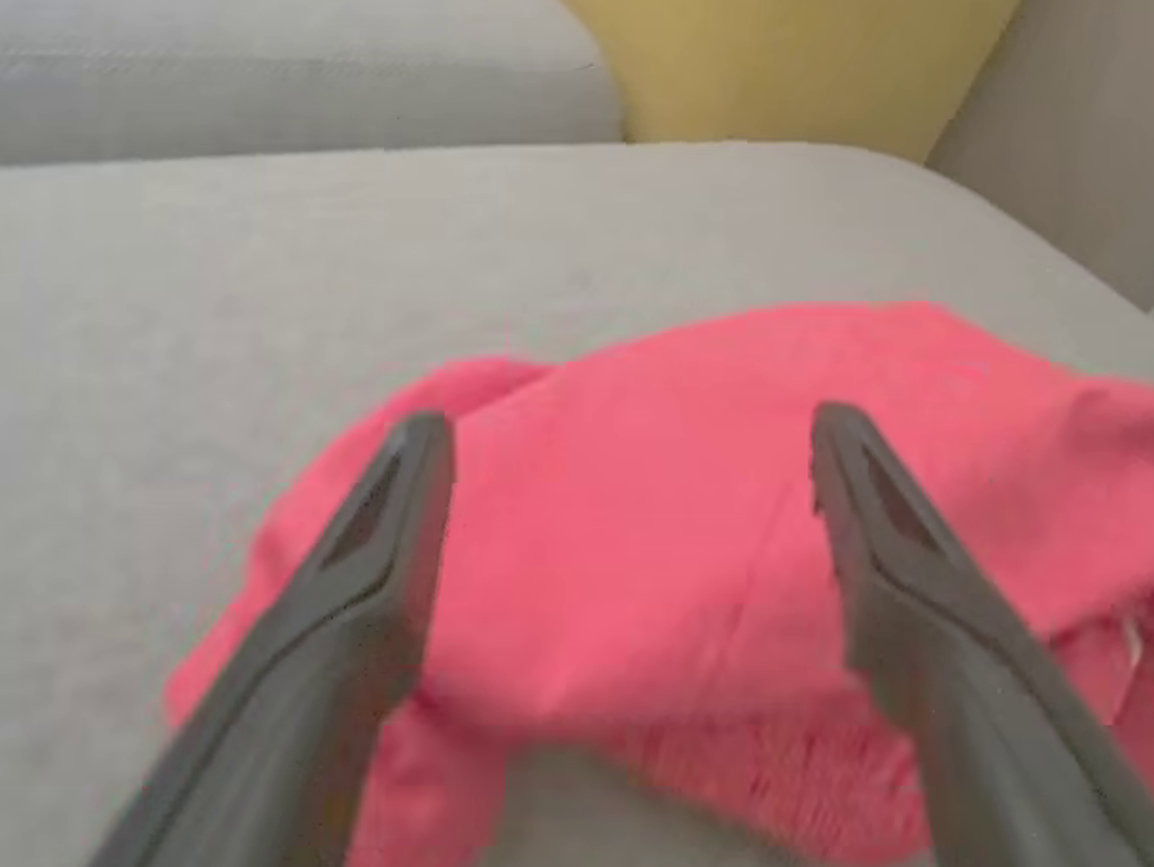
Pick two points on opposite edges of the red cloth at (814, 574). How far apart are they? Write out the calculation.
Real size ≈ 12.6 cm
Edge pixels: (768, 309), (866, 866)
Size in pixels = √((866 − 768)² + (866 − 309)²) = 566 px
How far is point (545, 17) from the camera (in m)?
0.712
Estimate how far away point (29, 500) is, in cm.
21.8
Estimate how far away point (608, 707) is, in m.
0.161
